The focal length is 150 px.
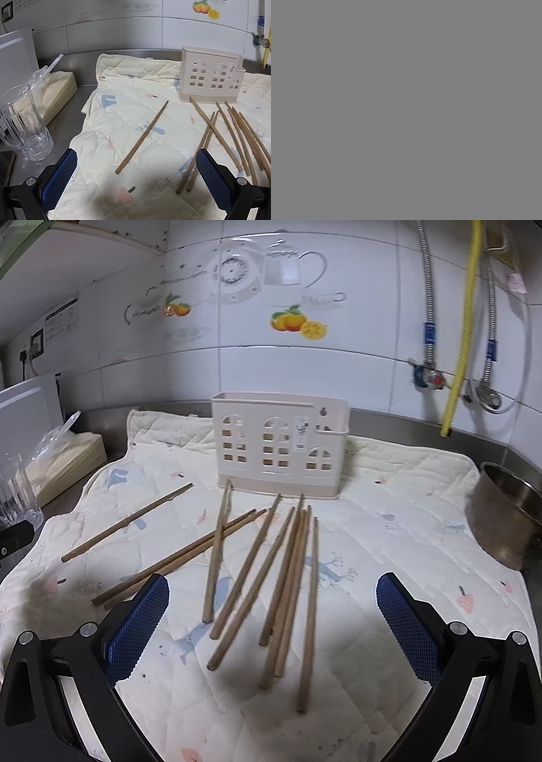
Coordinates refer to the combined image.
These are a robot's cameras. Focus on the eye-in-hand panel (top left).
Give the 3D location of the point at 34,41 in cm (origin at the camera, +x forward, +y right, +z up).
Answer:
(43.9, -39.9, 26.9)

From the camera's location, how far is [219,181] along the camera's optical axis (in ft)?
0.221

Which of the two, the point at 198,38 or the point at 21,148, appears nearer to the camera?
the point at 21,148

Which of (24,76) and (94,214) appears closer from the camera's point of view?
(94,214)

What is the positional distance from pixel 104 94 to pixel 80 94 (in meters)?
0.116

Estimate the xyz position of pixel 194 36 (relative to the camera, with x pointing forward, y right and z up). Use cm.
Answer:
(42.1, 19.6, 24.6)

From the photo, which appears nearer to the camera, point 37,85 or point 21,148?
point 21,148

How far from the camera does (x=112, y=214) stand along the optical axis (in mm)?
160

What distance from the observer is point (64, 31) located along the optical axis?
42.5 centimetres

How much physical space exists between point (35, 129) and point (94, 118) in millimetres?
137

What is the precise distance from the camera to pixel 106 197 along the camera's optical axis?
183 mm

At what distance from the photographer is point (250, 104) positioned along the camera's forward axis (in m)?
0.371

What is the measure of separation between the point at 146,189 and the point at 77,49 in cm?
48.5

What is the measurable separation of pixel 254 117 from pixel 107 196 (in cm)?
40.7

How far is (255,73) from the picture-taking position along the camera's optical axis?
0.437 metres

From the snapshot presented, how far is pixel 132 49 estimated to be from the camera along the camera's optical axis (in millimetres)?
448

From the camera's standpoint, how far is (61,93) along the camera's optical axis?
0.379 m
